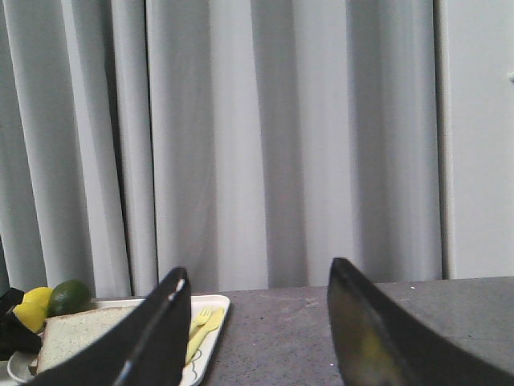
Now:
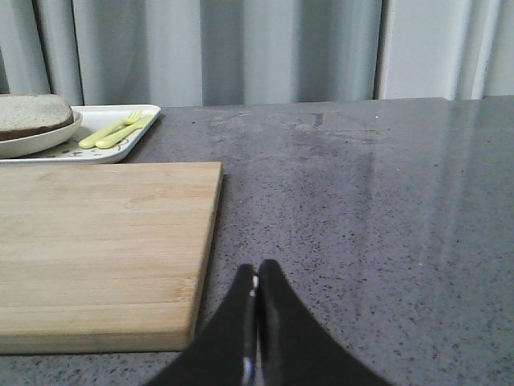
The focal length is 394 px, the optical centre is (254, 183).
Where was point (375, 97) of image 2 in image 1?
[445, 274]
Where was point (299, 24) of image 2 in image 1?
[358, 211]
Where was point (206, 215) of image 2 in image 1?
out of view
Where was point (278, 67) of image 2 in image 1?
[340, 249]
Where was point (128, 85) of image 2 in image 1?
[199, 268]
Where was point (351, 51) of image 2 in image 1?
[413, 232]
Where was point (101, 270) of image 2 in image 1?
out of view
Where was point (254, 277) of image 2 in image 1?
on the gripper
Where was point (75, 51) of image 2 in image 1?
[154, 243]
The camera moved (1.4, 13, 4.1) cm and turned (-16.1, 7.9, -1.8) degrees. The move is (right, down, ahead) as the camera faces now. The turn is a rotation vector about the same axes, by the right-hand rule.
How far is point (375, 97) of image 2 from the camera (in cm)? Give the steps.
Match in image 1: (445, 274)
Lens distortion: small
Corrected for the turn = (445, 274) rotated by (16.1, -7.9, 1.8) degrees = (377, 164)
Shift in y = 164 - 97 = 67 px
Pixels from centre = 164 - 183 = -19 px
Depth = (focal length × move down - pixels from centre × move ahead) / shift = (394 × 13 - (-19) × 4.1) / 67 = (5122 - (-77.9)) / 67 = 5199.9 / 67 = 77.6 cm
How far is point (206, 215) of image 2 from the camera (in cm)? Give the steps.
Match in image 1: out of view, so can't triangulate
Estimated depth ≈ 31.3 cm
